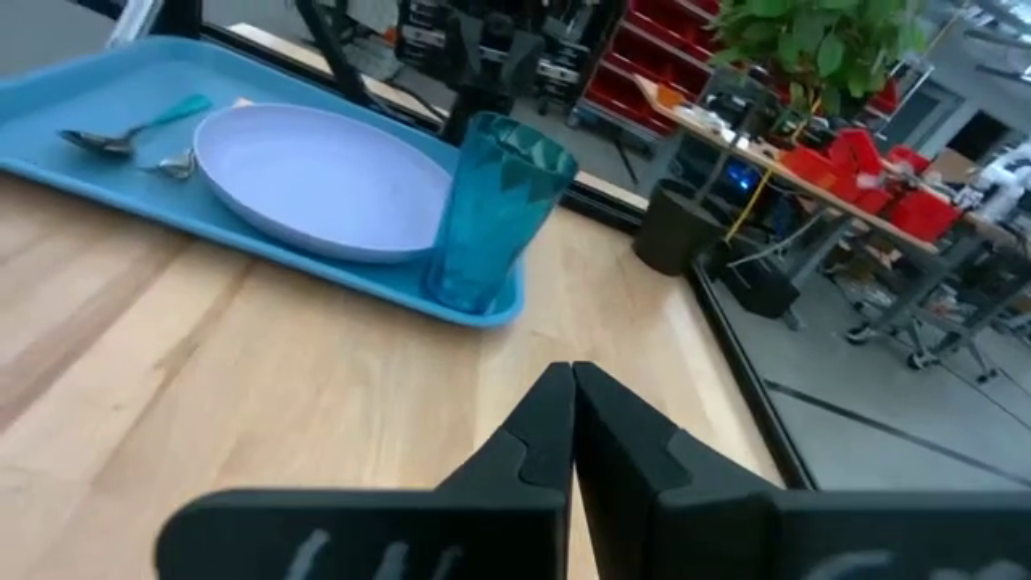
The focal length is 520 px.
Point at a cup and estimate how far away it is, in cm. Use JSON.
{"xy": [517, 168], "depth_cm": 35.8}
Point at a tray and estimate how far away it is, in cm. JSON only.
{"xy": [105, 91], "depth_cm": 47.8}
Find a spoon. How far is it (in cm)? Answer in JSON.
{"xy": [108, 145], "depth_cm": 40.7}
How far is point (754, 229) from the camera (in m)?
3.524
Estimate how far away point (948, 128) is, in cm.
455.1
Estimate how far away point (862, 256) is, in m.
3.604
